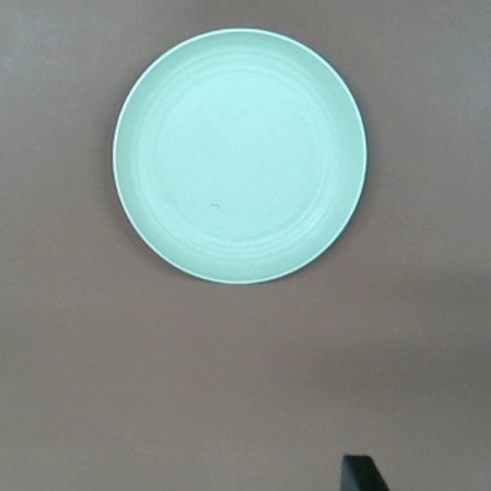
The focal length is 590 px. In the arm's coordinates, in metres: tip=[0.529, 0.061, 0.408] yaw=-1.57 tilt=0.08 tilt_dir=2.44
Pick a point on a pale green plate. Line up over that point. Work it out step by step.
Pale green plate: at (241, 133)
Spot straight below the gripper: (219, 238)
Offset right in the picture ≈ 0.021 m
Offset up in the picture ≈ 0.097 m
Picture right, in the arm's axes = (cos(yaw), sin(yaw)) = (cos(-1.57), sin(-1.57)) = (0.001, -1.000)
Picture up, in the arm's axes = (-sin(yaw), cos(yaw)) = (1.000, 0.001)
Move = offset right × picture right + offset up × picture up = 0.021 × (0.001, -1.000) + 0.097 × (1.000, 0.001) = (0.097, -0.021) m
Goal = tip + move = (0.529, 0.061) + (0.097, -0.021) = (0.626, 0.040) m
Distance to move = √(0.097² + (-0.021)²) = 0.099 m
Already lined up (within 0.02 m)? 0.099 ≥ 0.02, so no
